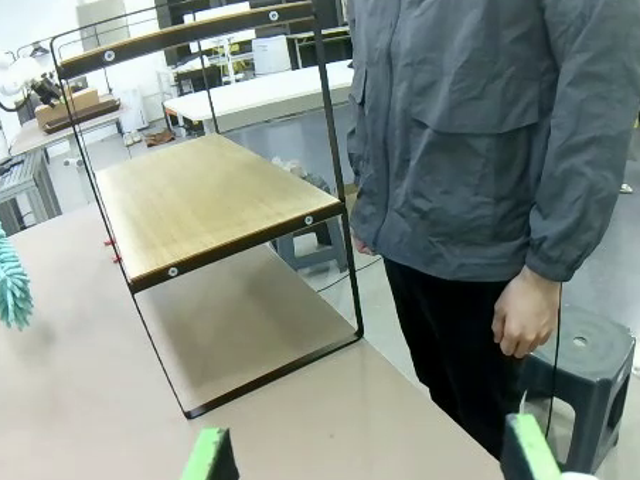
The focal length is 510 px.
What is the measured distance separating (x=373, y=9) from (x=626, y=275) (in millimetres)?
1698

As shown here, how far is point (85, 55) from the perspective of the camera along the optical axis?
31.9 cm

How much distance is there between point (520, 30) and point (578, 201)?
0.197 metres

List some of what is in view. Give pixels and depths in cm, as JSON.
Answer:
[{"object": "shelf", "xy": [198, 196], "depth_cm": 54.0}]

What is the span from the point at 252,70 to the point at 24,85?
375.9 centimetres

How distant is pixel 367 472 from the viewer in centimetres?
38.7

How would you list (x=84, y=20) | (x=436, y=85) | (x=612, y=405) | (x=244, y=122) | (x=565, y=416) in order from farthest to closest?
(x=84, y=20) > (x=244, y=122) > (x=565, y=416) > (x=612, y=405) > (x=436, y=85)

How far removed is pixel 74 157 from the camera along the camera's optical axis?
4290 mm

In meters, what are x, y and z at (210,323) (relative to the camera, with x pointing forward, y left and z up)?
(0.610, 0.135, -0.101)

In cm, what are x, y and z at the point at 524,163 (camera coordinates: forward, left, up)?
(56.1, -23.8, 9.3)

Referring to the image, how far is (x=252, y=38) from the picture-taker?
529.8 centimetres

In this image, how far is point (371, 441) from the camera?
416 mm

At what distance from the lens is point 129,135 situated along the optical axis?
5.647 metres

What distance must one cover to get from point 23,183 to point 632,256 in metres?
2.760

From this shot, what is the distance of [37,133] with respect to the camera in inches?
89.05

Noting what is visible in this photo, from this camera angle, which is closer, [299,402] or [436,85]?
[299,402]

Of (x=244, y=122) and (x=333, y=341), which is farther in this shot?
(x=244, y=122)

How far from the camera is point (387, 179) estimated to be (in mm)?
715
